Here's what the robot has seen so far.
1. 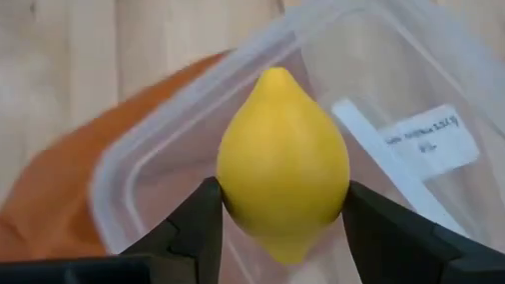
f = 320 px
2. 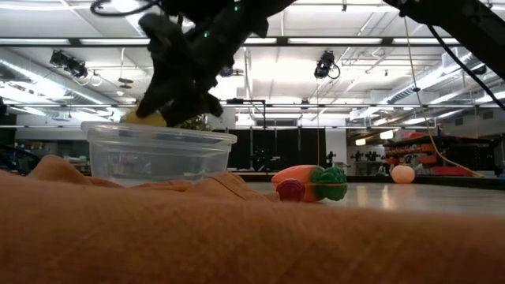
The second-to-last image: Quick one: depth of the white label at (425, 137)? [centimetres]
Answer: 18 centimetres.
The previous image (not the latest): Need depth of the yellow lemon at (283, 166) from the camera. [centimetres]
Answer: 9 centimetres.
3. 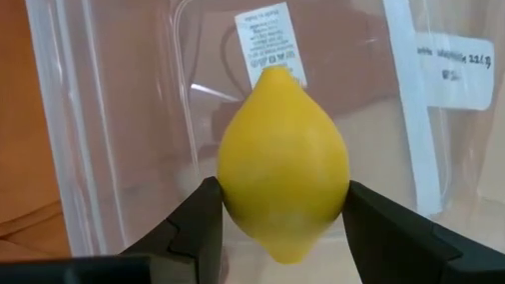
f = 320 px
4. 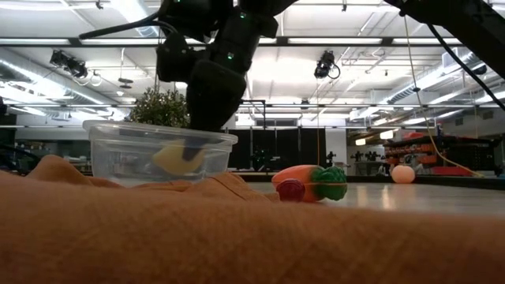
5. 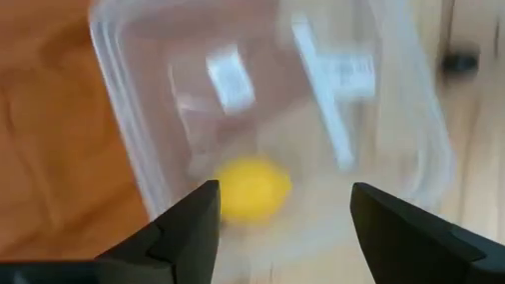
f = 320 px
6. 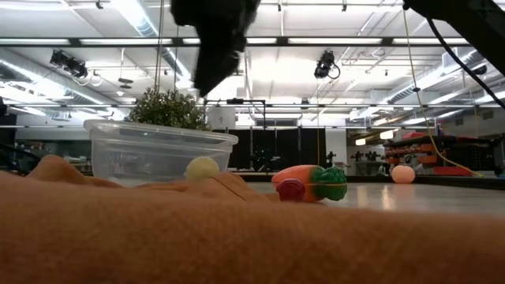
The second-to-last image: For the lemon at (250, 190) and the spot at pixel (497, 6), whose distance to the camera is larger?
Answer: The spot at pixel (497, 6).
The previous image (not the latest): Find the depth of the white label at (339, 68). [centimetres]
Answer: 25 centimetres.
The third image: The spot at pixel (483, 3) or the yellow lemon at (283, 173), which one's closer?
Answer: The yellow lemon at (283, 173).
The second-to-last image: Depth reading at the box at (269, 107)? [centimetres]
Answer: 25 centimetres.
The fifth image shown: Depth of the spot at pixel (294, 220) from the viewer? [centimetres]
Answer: 24 centimetres.
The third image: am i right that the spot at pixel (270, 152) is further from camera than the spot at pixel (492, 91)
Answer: No.
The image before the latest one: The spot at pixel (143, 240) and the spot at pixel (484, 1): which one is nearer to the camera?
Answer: The spot at pixel (143, 240).
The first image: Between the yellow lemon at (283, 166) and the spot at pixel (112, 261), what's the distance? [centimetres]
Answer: 6 centimetres.
